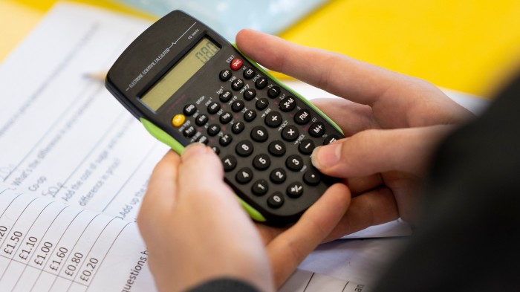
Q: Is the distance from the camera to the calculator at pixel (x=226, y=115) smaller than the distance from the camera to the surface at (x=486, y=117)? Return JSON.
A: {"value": false}
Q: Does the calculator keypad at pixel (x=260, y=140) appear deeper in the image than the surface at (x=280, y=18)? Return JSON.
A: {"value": false}
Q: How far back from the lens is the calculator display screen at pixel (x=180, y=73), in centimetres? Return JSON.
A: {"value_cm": 51.9}
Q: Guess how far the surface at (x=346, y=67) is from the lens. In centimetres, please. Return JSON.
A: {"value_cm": 52.2}
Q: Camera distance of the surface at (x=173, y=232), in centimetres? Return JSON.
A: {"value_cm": 43.5}
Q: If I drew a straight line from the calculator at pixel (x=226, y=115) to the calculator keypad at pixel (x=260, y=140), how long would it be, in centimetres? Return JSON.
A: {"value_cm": 2.2}
